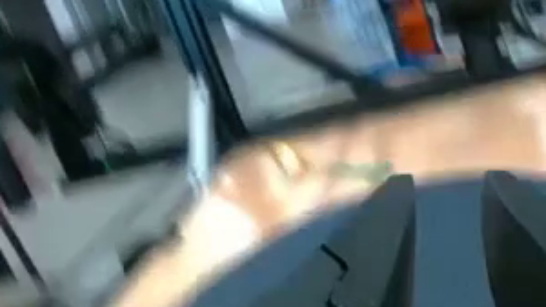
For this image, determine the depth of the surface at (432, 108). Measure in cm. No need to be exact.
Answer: Its depth is about 72 cm.
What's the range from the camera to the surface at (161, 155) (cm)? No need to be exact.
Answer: It's 92 cm away.
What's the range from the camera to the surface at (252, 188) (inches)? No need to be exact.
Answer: Roughly 28 in.
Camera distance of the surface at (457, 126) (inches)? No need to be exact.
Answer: Approximately 25 in.
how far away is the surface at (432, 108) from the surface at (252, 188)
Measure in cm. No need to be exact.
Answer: Straight line: 24 cm.
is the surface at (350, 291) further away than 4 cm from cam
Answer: yes
